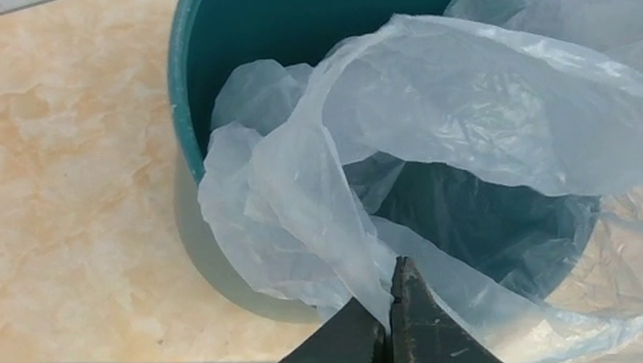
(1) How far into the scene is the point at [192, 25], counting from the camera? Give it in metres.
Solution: 0.265 metres
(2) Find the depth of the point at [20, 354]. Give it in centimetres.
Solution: 44.2 centimetres
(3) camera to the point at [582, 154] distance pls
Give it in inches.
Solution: 7.6 inches
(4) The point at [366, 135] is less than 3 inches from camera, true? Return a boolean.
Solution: False
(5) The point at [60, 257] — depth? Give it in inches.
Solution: 18.5 inches
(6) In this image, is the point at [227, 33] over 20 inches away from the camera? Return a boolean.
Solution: False
